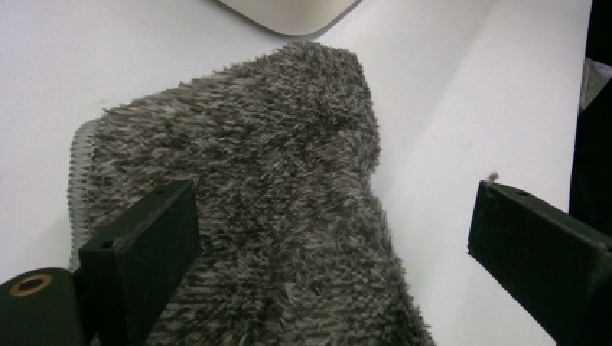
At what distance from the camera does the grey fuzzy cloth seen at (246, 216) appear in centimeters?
Approx. 11.4 centimetres
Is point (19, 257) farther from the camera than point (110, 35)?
No
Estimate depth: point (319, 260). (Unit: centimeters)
Approx. 10.0 centimetres
